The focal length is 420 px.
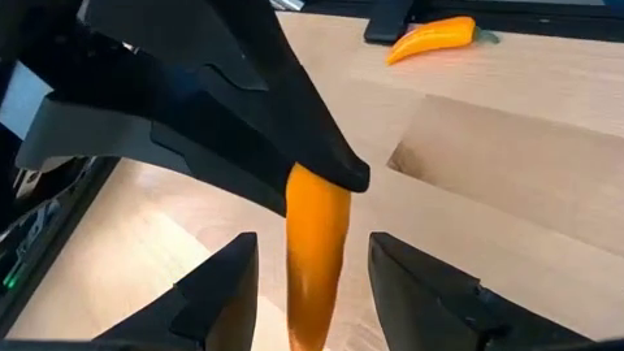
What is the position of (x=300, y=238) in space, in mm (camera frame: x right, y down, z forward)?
(-3, 15, 102)

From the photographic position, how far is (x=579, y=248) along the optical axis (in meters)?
0.168

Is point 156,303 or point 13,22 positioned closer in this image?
point 156,303

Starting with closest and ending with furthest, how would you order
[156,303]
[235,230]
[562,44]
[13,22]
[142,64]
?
[156,303]
[13,22]
[142,64]
[562,44]
[235,230]

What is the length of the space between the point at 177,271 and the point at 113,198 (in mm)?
122

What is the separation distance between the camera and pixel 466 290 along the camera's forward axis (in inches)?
2.86

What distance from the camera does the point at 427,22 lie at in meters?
0.257

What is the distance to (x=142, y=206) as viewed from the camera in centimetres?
32.8

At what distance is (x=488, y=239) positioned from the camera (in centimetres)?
18.6

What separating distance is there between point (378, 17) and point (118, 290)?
10.31 inches

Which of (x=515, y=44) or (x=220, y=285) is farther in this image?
(x=515, y=44)

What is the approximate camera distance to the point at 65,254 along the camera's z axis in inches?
14.04

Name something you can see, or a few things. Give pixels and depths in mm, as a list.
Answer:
- pepper (313, 261): 100 mm

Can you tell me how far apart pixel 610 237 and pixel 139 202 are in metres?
0.302

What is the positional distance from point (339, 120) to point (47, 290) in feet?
0.965

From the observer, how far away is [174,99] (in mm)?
115

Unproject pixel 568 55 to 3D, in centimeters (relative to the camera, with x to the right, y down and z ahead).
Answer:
(11.9, -5.6, 20.5)

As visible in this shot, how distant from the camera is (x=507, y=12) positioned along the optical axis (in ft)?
0.756
